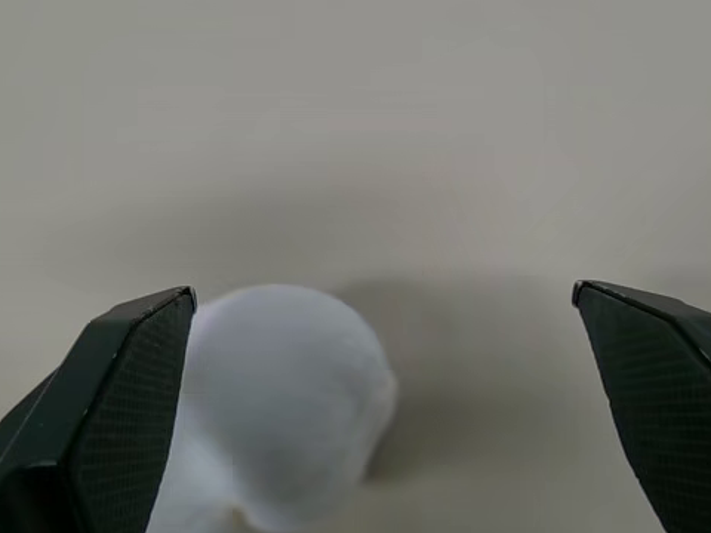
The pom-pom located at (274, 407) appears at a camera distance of 10.4 cm.
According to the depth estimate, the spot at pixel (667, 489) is 8.0 cm from the camera.
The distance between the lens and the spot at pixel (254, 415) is 10.3 cm.
